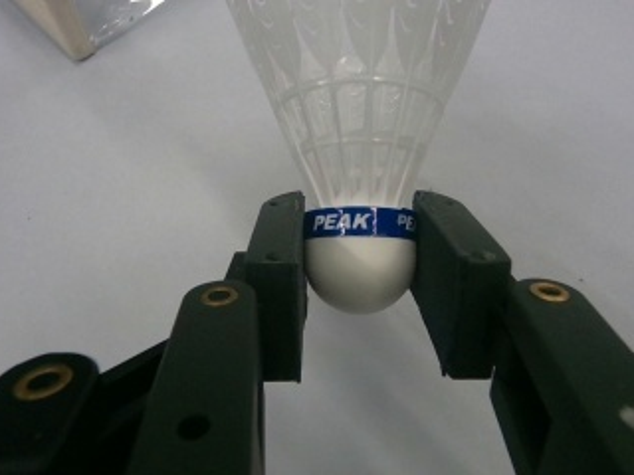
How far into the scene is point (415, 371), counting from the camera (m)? 0.135 meters
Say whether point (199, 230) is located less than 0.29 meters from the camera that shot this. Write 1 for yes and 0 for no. 1
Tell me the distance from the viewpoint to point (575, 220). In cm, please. 14.6 centimeters
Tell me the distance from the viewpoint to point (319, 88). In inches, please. 3.8 inches
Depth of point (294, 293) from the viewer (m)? 0.078 meters
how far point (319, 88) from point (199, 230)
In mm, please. 90 millimeters
